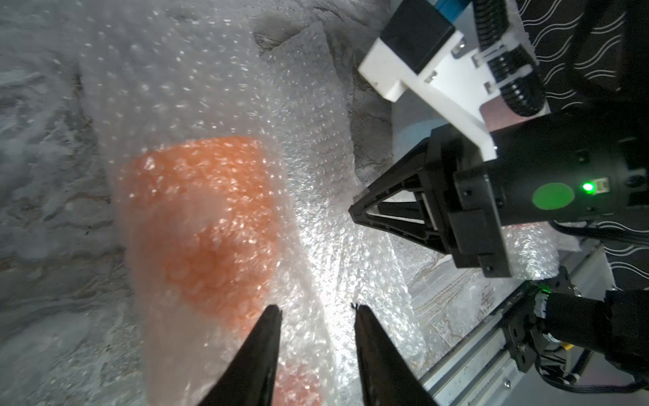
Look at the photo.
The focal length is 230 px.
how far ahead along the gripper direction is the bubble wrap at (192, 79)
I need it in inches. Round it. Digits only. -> 6
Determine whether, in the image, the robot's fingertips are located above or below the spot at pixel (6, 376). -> above
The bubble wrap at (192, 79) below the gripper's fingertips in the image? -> no
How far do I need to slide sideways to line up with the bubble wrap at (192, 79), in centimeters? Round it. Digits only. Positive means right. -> -11
